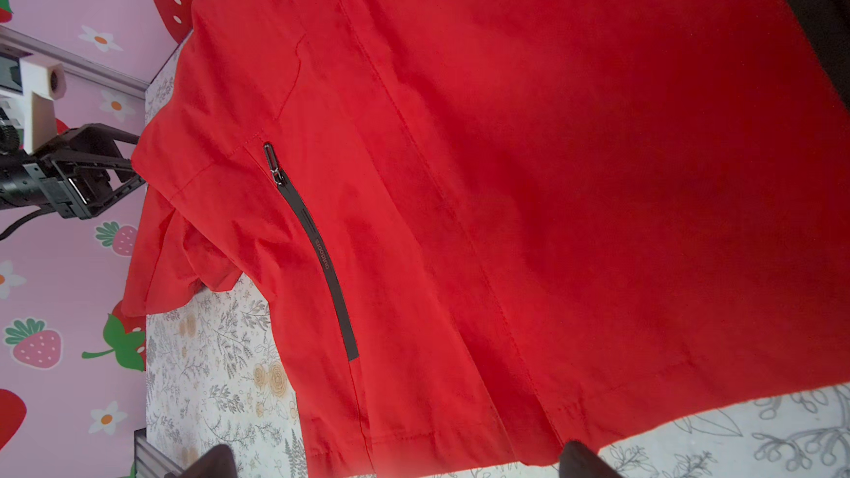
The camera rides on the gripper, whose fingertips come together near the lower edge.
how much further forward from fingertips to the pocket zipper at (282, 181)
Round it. Approx. 26cm
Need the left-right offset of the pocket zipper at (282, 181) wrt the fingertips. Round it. 11cm left
